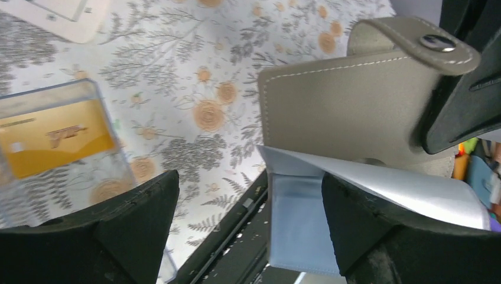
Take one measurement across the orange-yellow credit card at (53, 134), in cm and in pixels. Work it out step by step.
Physical size ≈ 5.5 cm
Endpoints: (46, 110), (63, 164)
Size in pixels = √((63 - 46)² + (164 - 110)²) = 57 px
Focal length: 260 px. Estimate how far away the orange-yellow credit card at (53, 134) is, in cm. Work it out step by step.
Depth = focal length × physical size / size in pixels = 260 × 5.5 / 57 = 25.1 cm
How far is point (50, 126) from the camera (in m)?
0.243
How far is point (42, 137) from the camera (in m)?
0.239
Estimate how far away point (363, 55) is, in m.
0.107
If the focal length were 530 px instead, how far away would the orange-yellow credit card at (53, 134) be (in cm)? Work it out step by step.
Depth = focal length × physical size / size in pixels = 530 × 5.5 / 57 = 51.1 cm
